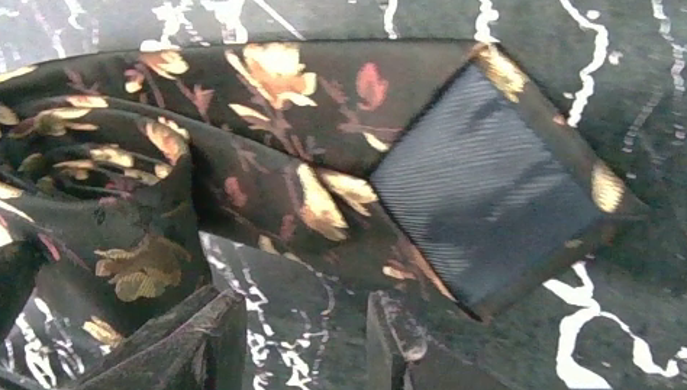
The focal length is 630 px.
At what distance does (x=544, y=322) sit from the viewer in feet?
0.597

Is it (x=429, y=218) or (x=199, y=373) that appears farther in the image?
(x=429, y=218)

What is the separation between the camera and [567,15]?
14.6 centimetres

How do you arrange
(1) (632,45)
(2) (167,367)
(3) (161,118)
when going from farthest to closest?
(3) (161,118)
(1) (632,45)
(2) (167,367)

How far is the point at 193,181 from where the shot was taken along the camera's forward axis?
0.219 m

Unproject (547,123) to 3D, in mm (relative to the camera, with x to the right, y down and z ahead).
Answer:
(50, -17, 156)

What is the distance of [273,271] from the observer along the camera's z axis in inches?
9.36

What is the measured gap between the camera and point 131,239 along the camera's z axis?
0.193 m

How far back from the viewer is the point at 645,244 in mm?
157

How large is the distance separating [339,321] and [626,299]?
0.333 feet

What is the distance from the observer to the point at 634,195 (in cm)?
15.3

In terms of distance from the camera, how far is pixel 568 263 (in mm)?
167

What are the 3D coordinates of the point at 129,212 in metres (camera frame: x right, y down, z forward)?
(-0.066, 0.006, 0.192)

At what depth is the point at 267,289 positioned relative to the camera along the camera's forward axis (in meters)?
0.244

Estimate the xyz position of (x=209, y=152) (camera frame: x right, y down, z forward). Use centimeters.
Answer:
(-4.5, -1.4, 21.0)

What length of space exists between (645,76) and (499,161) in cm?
4.0

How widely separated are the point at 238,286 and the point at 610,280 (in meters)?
0.144

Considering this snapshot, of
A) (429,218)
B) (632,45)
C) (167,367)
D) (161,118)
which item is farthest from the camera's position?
(161,118)

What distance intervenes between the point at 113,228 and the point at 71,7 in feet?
0.330

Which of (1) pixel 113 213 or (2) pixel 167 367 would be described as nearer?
(2) pixel 167 367

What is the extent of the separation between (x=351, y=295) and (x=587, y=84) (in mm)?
108

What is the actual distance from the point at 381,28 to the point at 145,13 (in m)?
0.094

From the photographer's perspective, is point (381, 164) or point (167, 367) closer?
point (167, 367)
